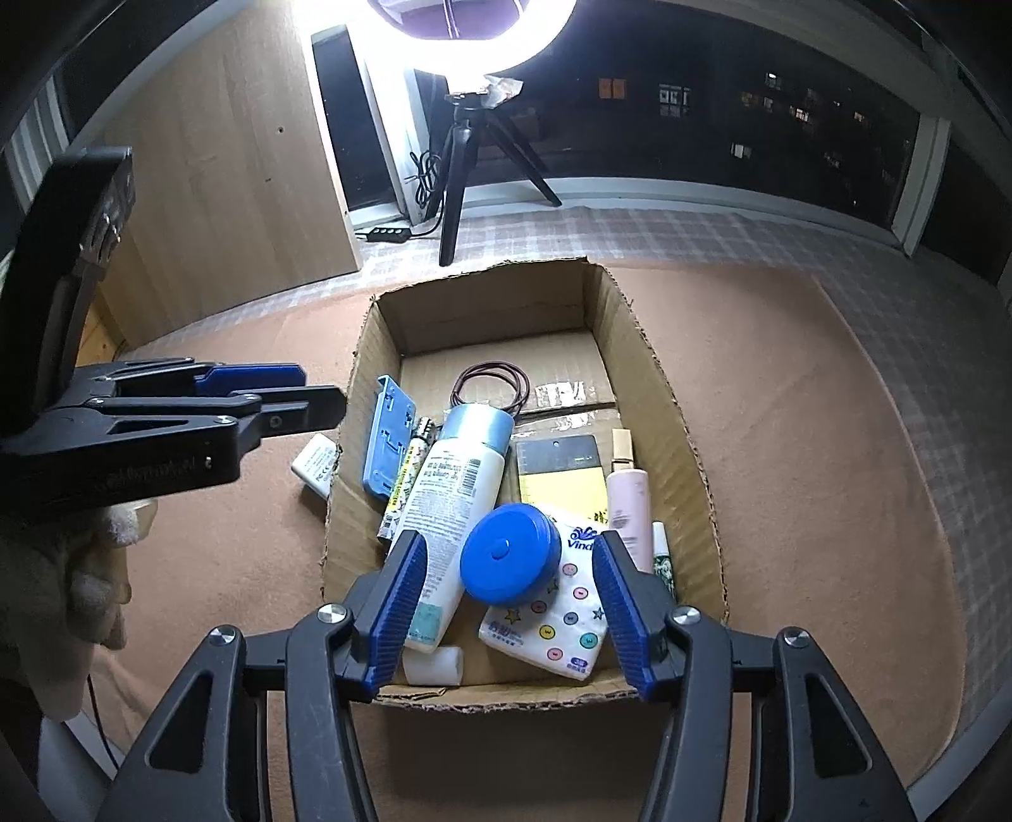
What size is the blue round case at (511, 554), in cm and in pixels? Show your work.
Physical size ~ 4.8 cm
Opposite edges: (494, 606), (528, 504)
Size in the image = sqrt((528 - 494)**2 + (606 - 504)**2) = 108 px
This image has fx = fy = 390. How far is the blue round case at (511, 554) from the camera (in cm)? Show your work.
Distance from the camera = focal length * physical size / size in the image = 390 * 4.8 / 108 = 17.3 cm
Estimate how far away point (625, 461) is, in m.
0.216
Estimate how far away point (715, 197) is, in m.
0.426
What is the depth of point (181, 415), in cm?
8.6
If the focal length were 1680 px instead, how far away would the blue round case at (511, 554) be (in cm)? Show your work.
Distance from the camera = focal length * physical size / size in the image = 1680 * 4.8 / 108 = 74.7 cm
